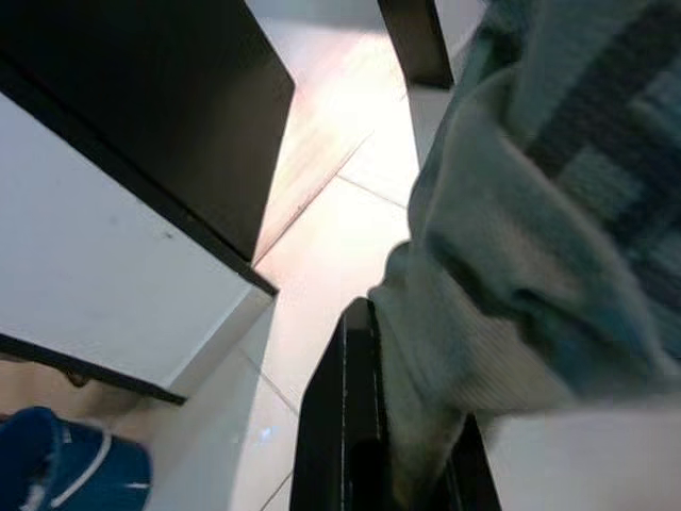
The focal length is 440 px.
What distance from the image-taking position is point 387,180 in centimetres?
108.7

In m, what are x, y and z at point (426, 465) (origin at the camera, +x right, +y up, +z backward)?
(0.012, -0.032, -0.065)

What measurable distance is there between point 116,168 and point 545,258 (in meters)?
0.791

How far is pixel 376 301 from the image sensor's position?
8.7 centimetres

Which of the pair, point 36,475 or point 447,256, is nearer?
point 447,256

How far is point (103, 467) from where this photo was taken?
0.871 m

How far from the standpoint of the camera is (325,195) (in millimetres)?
1143

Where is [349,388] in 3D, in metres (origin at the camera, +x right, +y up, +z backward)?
(0.001, -0.021, -0.068)

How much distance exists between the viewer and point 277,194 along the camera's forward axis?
1.209 metres

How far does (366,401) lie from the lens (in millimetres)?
66

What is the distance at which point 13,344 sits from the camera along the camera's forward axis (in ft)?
2.319

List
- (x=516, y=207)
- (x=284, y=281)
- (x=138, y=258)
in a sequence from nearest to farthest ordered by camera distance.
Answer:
(x=516, y=207) < (x=138, y=258) < (x=284, y=281)

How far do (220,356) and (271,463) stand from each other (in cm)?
27.5

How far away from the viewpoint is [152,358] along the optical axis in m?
0.901

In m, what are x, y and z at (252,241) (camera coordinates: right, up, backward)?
(-0.237, 0.032, -1.120)

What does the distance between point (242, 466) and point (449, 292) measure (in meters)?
0.964

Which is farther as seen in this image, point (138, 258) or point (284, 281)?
point (284, 281)

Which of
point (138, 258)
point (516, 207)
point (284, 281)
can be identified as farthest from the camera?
point (284, 281)

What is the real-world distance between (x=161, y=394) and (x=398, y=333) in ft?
3.319

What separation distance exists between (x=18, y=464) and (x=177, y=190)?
25.97 inches

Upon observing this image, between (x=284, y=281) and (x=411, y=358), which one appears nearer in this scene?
(x=411, y=358)

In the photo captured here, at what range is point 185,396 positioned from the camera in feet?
3.277

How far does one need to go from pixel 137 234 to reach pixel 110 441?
19.35 inches
